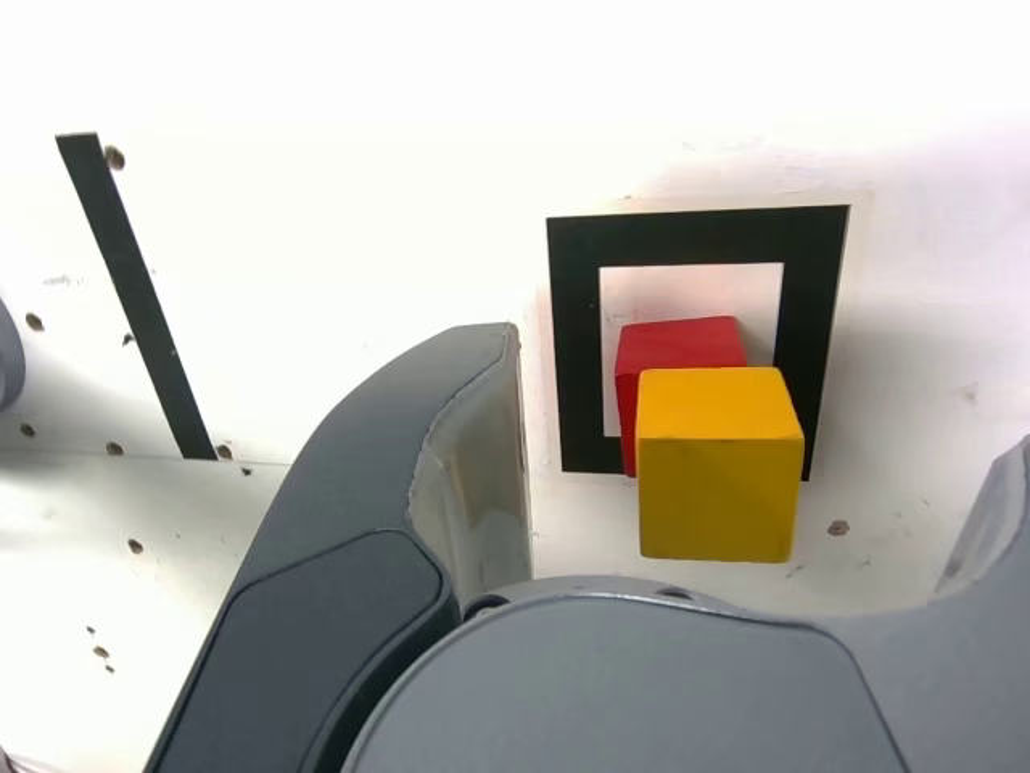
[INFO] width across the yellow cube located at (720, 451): 40 mm
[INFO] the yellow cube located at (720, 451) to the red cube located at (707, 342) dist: 58 mm
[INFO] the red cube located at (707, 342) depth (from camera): 207 mm
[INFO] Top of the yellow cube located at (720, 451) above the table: 79 mm
